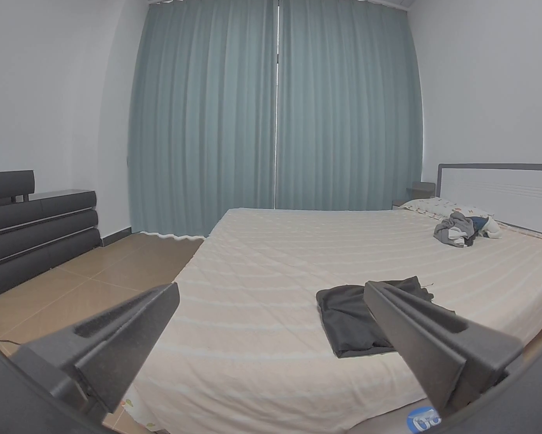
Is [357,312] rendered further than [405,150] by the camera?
No

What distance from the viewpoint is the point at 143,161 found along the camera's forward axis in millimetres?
1911

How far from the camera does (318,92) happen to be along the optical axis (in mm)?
1766

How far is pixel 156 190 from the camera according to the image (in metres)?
1.99

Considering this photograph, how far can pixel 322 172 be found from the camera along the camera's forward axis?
1962mm

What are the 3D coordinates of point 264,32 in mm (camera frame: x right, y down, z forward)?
(-69, -1931, 1597)

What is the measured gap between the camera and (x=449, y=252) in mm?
727

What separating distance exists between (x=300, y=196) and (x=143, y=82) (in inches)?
85.25

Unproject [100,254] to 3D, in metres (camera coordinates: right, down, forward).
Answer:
(-1.509, 0.382, 1.481)

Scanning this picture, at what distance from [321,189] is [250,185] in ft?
2.35

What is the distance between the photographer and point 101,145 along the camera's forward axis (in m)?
1.48

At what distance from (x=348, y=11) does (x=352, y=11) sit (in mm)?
46

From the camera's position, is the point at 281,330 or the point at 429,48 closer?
the point at 281,330

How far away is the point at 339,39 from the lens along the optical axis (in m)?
1.61

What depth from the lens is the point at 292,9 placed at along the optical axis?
59.89 inches

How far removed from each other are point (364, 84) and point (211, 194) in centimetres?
200.5

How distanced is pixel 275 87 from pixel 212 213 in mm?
1445

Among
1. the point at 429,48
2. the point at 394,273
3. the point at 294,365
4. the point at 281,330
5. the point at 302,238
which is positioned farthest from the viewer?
the point at 429,48

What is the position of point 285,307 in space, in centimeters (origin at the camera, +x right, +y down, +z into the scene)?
(3.5, 22.1, 47.8)

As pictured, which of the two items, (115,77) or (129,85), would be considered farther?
(129,85)

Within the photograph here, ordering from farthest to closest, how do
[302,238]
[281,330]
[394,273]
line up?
1. [302,238]
2. [394,273]
3. [281,330]

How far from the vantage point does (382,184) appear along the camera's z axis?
1997 mm

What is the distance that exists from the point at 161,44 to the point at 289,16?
1490 millimetres
